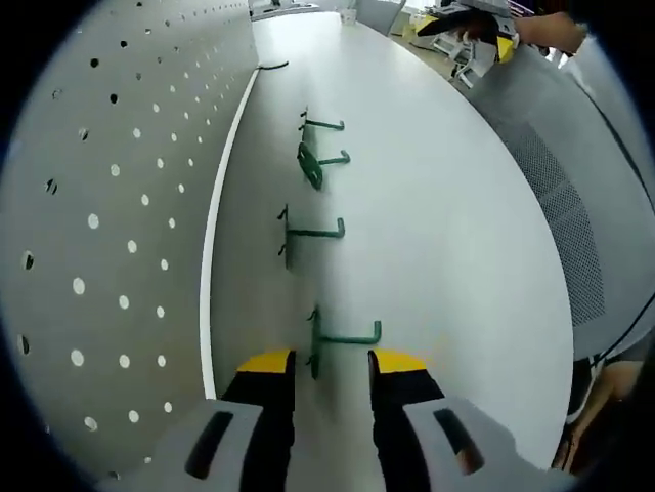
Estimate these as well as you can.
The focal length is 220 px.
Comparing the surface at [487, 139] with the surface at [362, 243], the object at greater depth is the surface at [487, 139].
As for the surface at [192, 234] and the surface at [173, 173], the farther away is the surface at [192, 234].
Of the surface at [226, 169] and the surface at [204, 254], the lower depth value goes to the surface at [204, 254].
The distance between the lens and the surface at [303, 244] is 15.0 centimetres.
